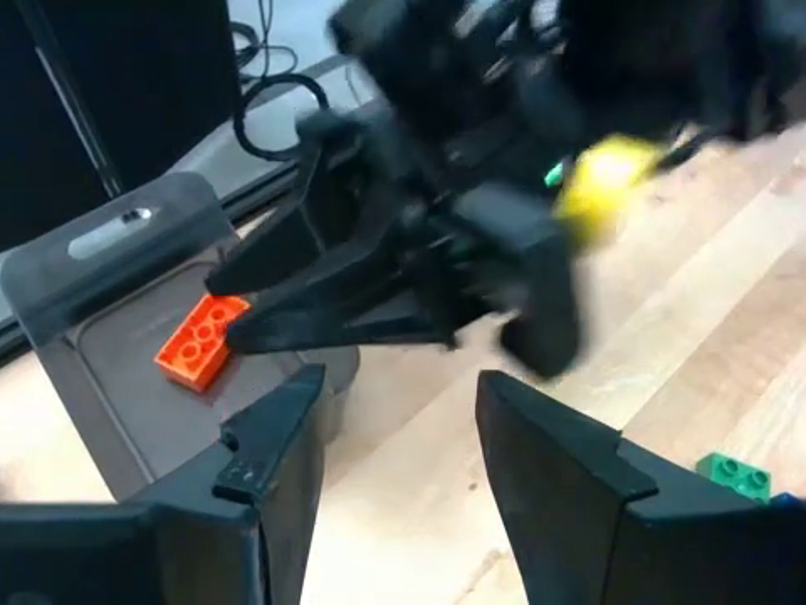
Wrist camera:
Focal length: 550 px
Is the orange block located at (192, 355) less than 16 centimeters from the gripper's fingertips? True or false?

False.

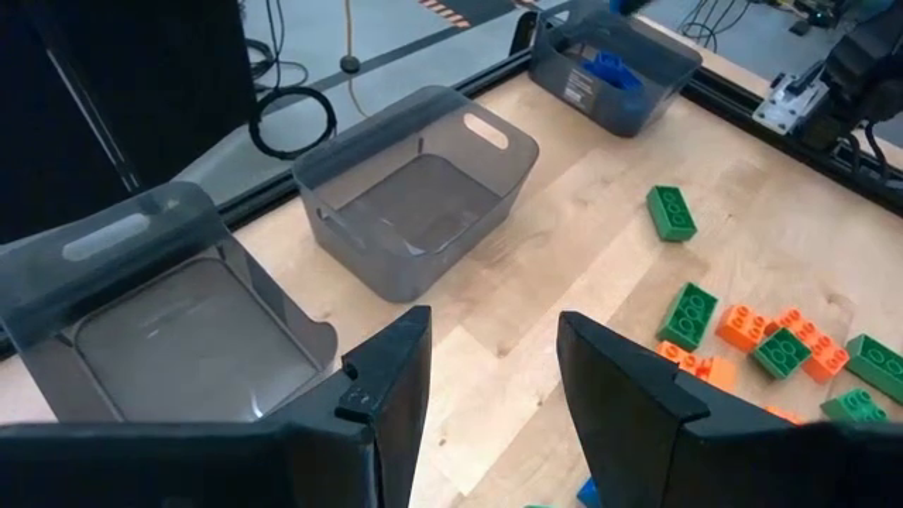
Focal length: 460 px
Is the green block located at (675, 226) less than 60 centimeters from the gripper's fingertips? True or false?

True.

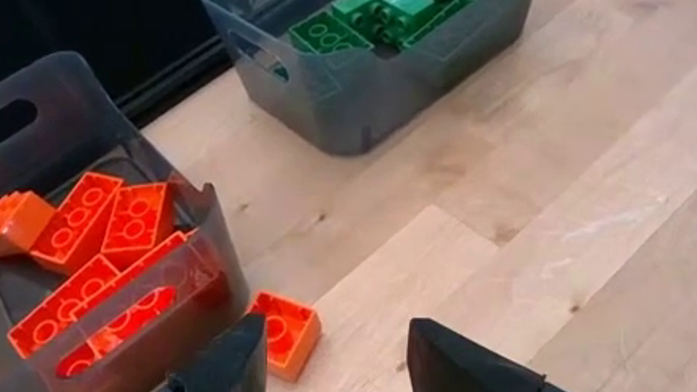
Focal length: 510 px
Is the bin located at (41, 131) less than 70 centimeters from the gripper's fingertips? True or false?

True.

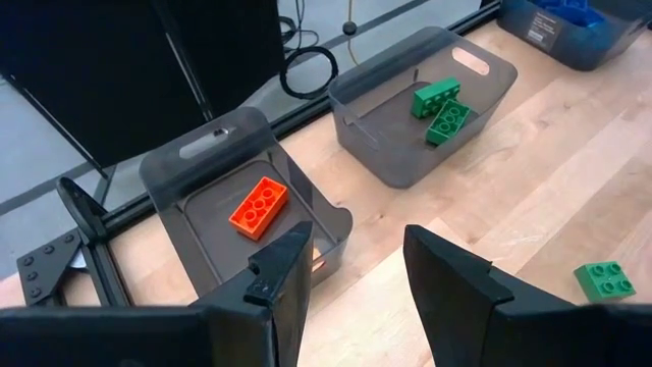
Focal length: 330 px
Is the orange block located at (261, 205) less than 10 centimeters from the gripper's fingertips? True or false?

False.

